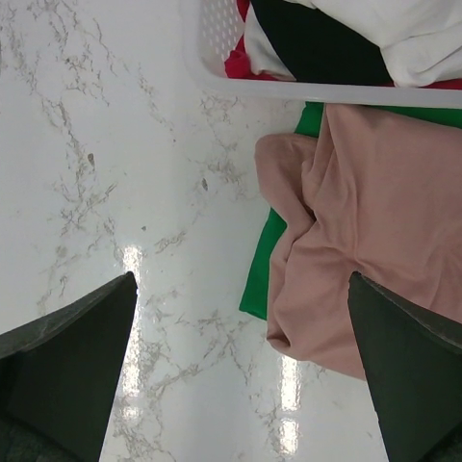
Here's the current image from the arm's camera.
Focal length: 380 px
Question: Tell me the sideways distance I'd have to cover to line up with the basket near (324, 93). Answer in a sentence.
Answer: I'd say 6.4 centimetres right.

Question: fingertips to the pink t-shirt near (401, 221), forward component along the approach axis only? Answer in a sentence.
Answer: The pink t-shirt near (401, 221) is 12.5 centimetres ahead.

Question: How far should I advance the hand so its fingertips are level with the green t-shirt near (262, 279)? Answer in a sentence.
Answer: It's 12.7 centimetres.

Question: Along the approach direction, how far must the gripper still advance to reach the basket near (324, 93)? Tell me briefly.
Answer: 18.4 centimetres in the pointing direction.

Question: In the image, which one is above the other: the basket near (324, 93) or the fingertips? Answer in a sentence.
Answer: In the image, the basket near (324, 93) is above the fingertips.

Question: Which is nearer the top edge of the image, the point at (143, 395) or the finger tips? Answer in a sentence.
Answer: The finger tips are closer to the top edge than the point at (143, 395).

